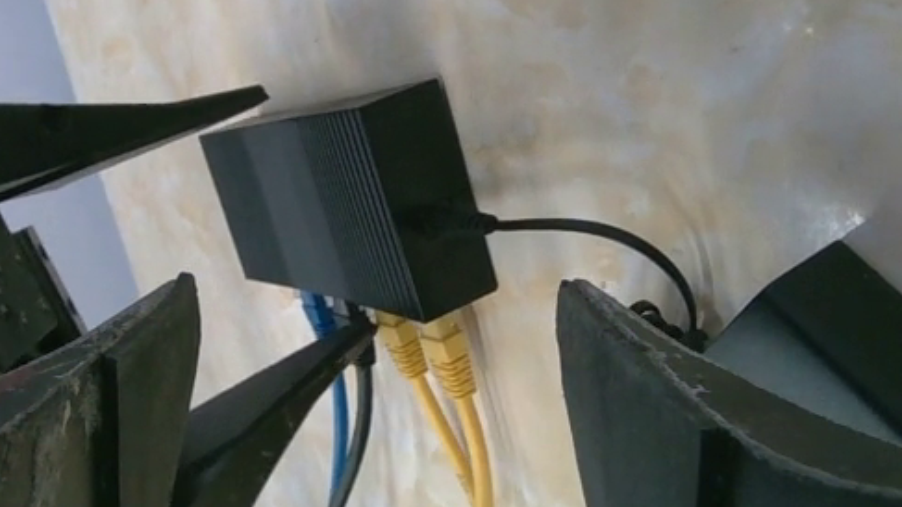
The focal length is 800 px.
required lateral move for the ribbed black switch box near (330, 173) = left
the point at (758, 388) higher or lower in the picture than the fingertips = lower
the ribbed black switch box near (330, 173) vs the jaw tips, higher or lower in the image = higher
